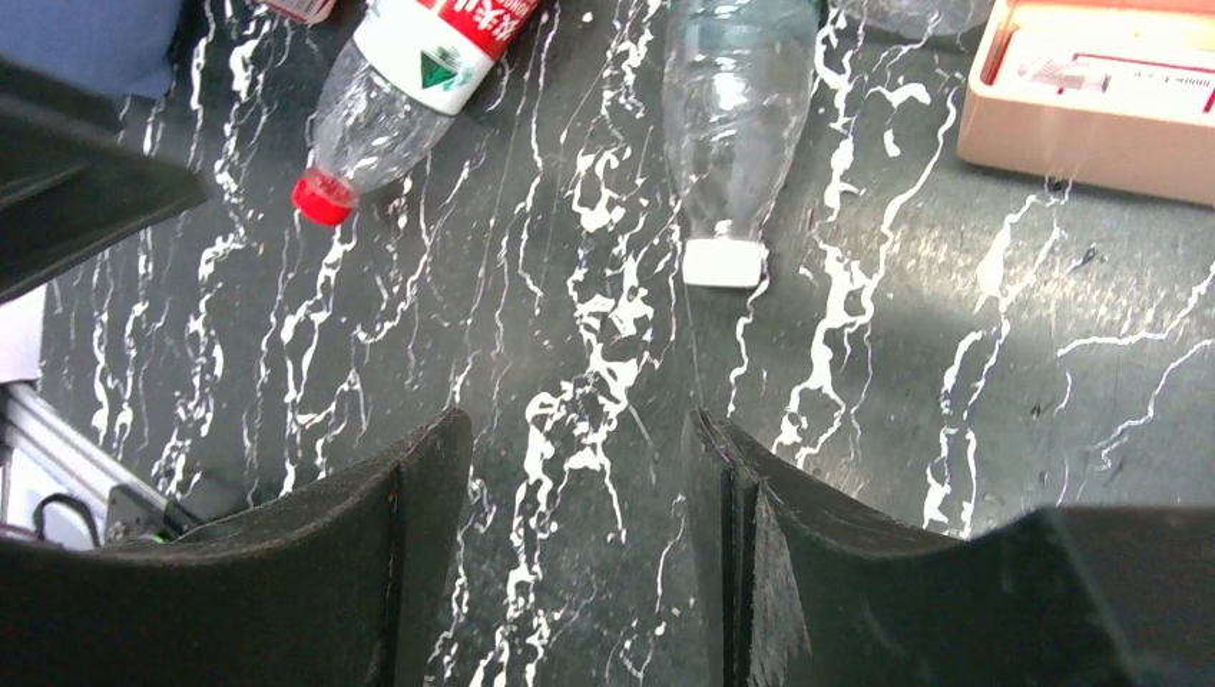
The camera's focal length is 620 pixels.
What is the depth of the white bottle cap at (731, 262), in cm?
25.7
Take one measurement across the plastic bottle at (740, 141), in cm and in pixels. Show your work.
Actual size ≈ 5.4 cm
Edges: (665, 136), (795, 145)
Apparent size = sqrt((795 - 665)^2 + (145 - 136)^2) = 130 px
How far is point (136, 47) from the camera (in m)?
0.45
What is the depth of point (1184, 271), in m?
0.22
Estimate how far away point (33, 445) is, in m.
0.63
